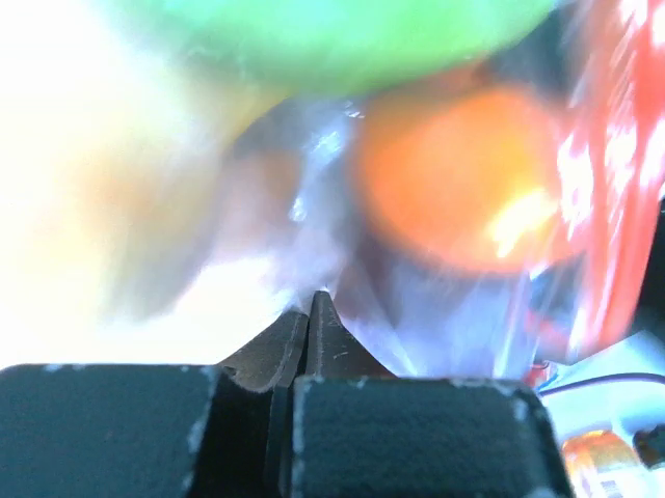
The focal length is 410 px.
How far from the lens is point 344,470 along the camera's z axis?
0.029 m

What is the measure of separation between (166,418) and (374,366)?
5.6 centimetres

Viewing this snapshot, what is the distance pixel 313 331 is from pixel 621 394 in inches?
18.32

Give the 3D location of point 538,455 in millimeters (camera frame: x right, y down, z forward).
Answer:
(15, 15, 30)

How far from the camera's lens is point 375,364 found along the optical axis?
0.269ft

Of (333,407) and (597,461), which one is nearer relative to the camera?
(333,407)

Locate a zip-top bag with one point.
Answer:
[447, 332]

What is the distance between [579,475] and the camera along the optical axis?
48.3cm

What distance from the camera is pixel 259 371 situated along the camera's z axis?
2.97 inches

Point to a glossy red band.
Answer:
(613, 176)

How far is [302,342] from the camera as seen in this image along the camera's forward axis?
3.82 inches

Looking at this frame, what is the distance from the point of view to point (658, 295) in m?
0.272

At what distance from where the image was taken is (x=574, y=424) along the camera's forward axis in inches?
18.86

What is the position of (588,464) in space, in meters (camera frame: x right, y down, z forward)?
(0.310, 0.256, 0.484)

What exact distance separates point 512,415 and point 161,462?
27mm

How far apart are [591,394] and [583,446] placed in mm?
137

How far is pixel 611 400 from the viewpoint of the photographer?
0.434m

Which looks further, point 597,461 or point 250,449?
point 597,461

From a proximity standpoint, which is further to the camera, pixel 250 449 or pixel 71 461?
pixel 250 449
